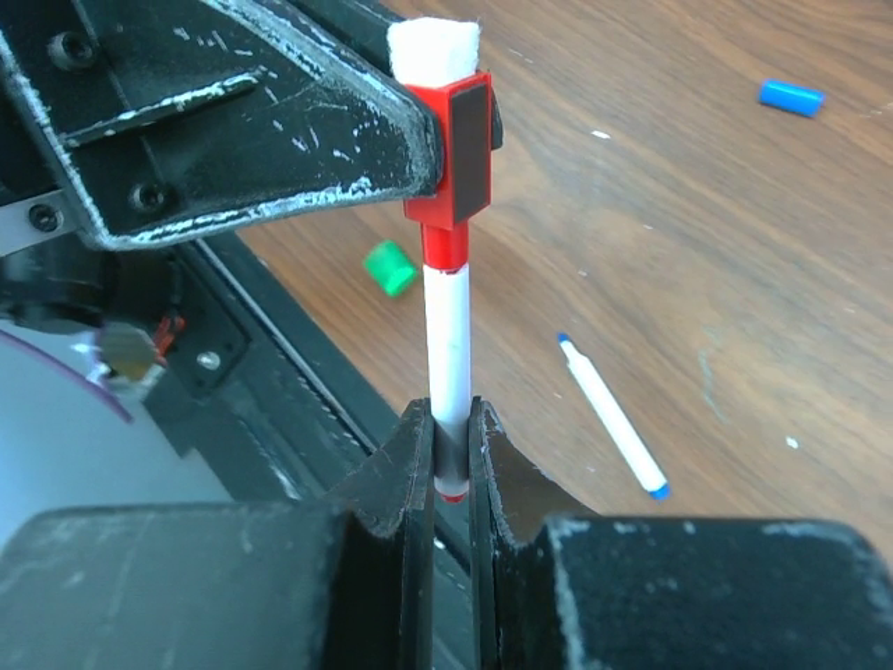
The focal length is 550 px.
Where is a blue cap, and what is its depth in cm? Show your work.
Position in the image: (791, 97)
Edges: (759, 90), (821, 106)
Span in the image = sqrt((821 - 759)**2 + (106 - 90)**2) = 64 px
Physical span ~ 3.3 cm
Depth = focal length * physical span / span in the image = 550 * 3.3 / 64 = 28.4 cm
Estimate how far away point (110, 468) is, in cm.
47.6
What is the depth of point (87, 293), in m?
0.345
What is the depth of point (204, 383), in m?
0.434
